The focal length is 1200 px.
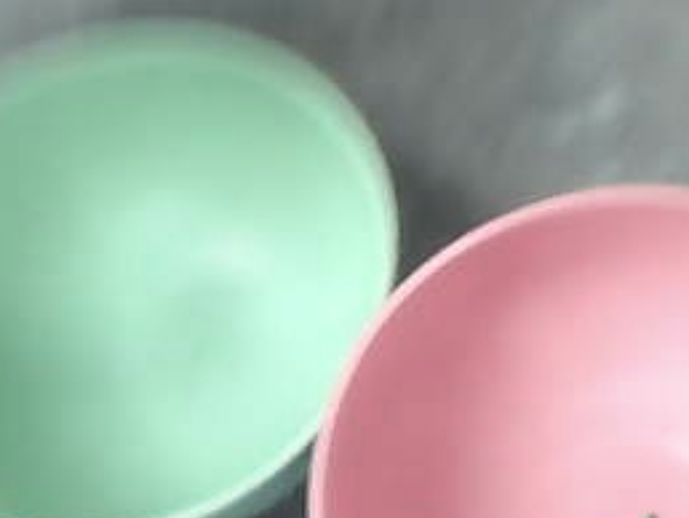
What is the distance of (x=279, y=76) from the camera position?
332mm

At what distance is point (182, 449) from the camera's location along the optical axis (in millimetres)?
354

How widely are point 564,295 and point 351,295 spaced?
0.233ft

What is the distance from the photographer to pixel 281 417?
1.155 ft

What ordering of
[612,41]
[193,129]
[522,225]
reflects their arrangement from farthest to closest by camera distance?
[612,41] > [193,129] > [522,225]

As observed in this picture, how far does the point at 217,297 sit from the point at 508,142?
10.4cm

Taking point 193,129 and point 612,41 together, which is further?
point 612,41

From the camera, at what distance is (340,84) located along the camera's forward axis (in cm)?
40.0

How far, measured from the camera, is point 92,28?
0.423 metres

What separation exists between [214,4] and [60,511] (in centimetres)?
18.7

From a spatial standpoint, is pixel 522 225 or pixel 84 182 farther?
pixel 84 182

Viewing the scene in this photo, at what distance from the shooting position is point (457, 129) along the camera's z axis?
0.386 metres

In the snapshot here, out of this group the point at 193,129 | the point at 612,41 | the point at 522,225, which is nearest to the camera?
the point at 522,225

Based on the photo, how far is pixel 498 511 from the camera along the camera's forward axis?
1.014 feet

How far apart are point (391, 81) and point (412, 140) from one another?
2.3cm

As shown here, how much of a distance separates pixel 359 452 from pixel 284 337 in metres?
0.096

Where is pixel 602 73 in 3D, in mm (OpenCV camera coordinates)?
(83, -60, 386)

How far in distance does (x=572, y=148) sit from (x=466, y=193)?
0.037m

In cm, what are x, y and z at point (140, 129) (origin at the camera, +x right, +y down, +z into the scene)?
(-6.0, -3.8, 36.3)

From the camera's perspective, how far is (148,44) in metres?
0.344

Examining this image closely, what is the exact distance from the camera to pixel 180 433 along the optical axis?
35.8 cm

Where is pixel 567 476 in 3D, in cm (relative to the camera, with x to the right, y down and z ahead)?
(6.0, 5.9, 31.8)
